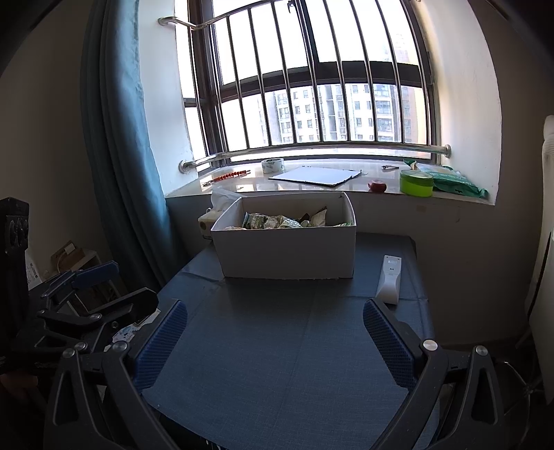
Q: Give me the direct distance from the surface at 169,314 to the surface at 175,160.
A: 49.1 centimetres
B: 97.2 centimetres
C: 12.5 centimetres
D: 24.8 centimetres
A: B
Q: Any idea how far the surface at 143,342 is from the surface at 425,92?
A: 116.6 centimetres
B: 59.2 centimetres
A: A
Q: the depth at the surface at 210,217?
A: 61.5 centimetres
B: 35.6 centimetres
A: A
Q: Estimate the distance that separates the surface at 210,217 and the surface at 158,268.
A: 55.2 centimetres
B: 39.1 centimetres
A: B
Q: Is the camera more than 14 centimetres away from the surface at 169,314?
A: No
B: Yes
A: A
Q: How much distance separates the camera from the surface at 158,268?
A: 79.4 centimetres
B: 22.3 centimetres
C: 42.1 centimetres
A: A
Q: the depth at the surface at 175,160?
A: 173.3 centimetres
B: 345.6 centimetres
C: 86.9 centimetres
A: C
